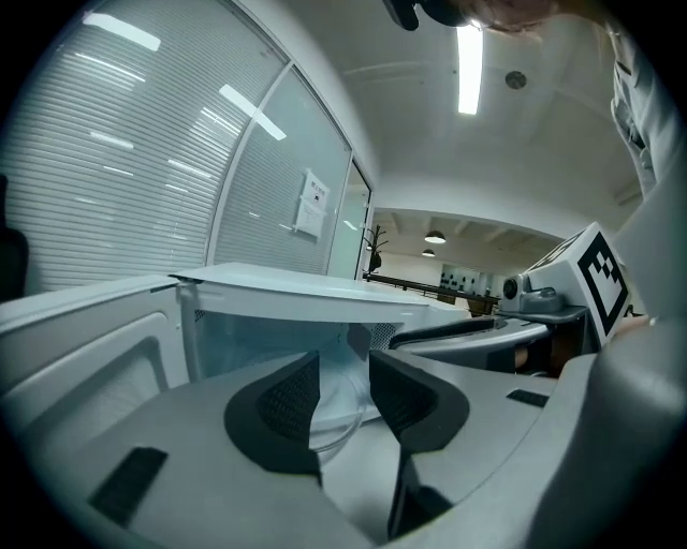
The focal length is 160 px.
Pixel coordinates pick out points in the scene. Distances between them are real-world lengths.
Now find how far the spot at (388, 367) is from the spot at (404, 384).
A straight line from the spot at (404, 384) to the spot at (388, 367) would be 14 mm long.

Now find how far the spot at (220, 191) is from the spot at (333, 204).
A straight line from the spot at (333, 204) to the spot at (220, 191) would be 1002 mm long.

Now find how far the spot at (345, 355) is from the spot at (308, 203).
A straight line from the spot at (308, 203) to the spot at (345, 355) would be 1076 mm long.

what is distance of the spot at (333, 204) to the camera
The camera sees the spot at (333, 204) at a depth of 1436 mm.

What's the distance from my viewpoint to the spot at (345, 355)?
The spot at (345, 355) appears at a camera distance of 395 mm.

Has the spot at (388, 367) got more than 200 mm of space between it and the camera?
no

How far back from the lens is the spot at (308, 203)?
The z-distance from the camera to the spot at (308, 203) is 1136 mm.

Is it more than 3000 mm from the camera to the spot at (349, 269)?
no

